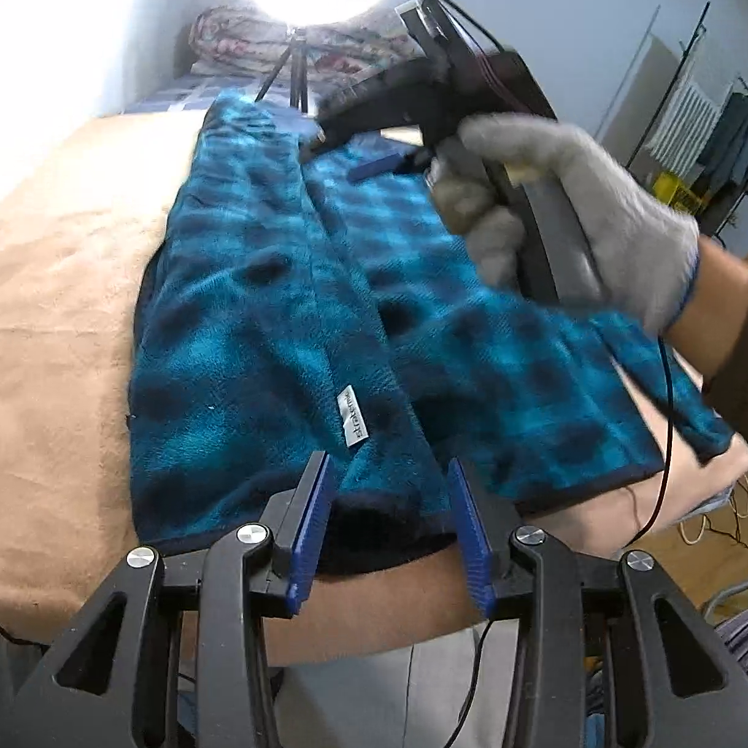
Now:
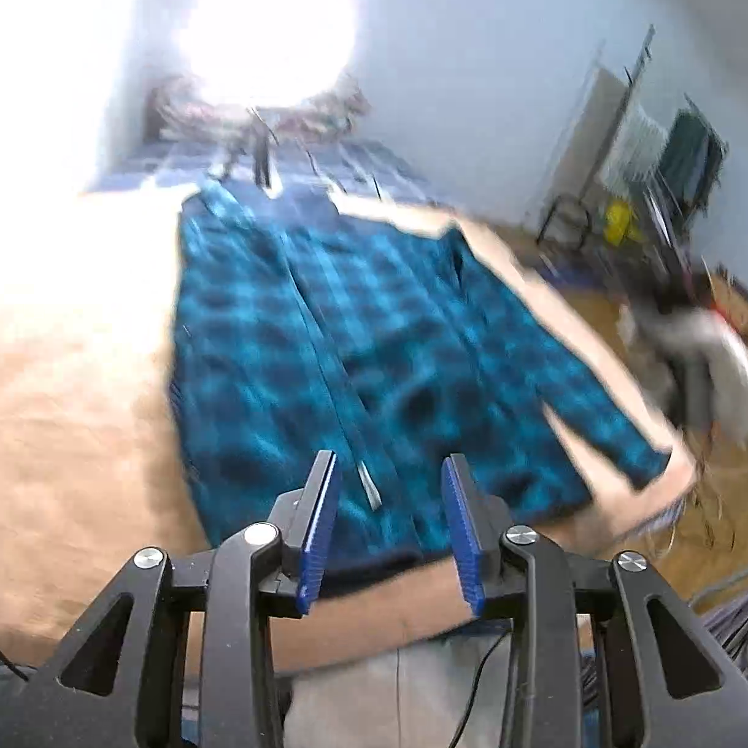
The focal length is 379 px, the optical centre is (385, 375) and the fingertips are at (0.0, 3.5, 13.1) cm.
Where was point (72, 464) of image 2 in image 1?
[38, 378]
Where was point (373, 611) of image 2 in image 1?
[375, 600]
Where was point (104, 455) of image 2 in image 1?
[75, 367]
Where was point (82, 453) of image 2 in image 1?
[52, 365]
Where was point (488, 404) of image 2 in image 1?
[550, 341]
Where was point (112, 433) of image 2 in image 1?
[88, 342]
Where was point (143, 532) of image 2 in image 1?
[101, 462]
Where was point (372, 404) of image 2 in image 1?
[400, 334]
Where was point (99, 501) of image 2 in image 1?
[59, 423]
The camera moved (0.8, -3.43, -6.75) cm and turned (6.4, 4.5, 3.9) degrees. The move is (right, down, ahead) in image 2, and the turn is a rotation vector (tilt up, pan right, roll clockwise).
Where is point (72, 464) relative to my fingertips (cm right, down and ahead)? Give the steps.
In image 1: (38, 378)
Lens distortion: too large to triangulate
Depth: about 21.5 cm
Right of the camera: about -24.6 cm
Down from the camera: about 6.9 cm
From the fingertips = (right, down, depth) - fingertips = (-24.6, 6.9, 21.5) - (0.0, 3.5, 13.1) = (-24.6, 3.4, 8.4) cm
Would closing now pinch that exact spot? no
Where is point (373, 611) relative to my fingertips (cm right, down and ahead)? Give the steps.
In image 1: (375, 600)
Lens distortion: too large to triangulate
Depth: about 22.4 cm
Right of the camera: about -0.8 cm
Down from the camera: about 16.2 cm
From the fingertips = (right, down, depth) - fingertips = (-0.8, 16.2, 22.4) - (0.0, 3.5, 13.1) = (-0.8, 12.7, 9.3) cm
Would closing now pinch that exact spot? no
